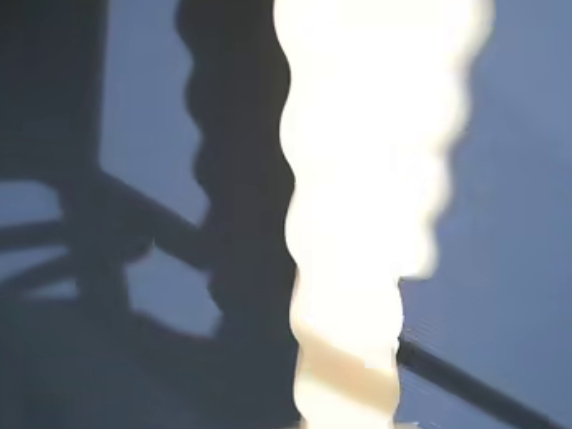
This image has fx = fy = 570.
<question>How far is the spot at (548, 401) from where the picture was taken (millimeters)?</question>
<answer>143 mm</answer>
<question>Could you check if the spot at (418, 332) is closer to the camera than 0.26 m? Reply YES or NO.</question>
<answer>YES</answer>
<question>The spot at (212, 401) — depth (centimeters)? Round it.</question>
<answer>15 cm</answer>
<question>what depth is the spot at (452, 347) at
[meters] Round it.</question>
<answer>0.14 m</answer>
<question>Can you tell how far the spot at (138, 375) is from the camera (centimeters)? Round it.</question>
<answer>15 cm</answer>
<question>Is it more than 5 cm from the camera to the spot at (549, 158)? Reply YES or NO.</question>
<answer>YES</answer>
